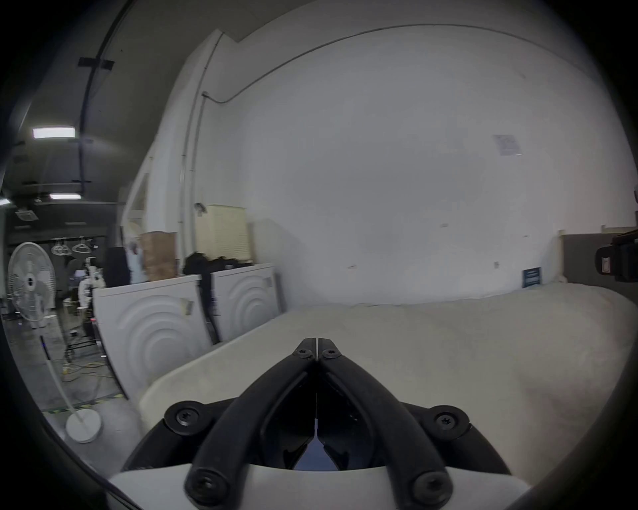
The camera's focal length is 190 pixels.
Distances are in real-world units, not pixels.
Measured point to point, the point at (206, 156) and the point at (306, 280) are 186 cm apart.
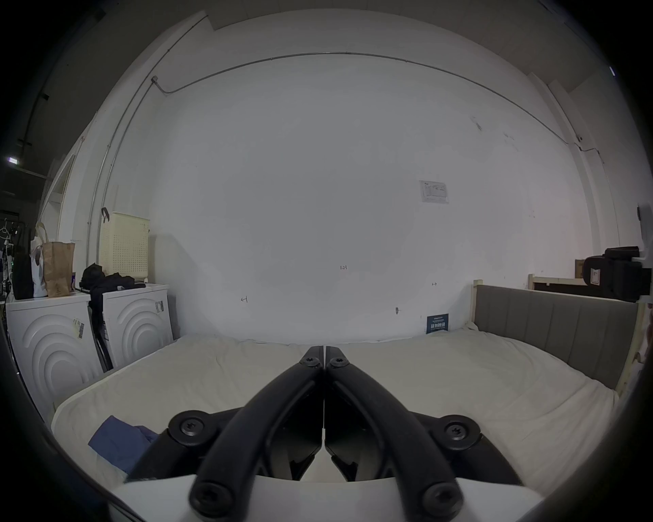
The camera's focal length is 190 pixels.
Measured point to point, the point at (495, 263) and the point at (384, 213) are 102 cm apart.
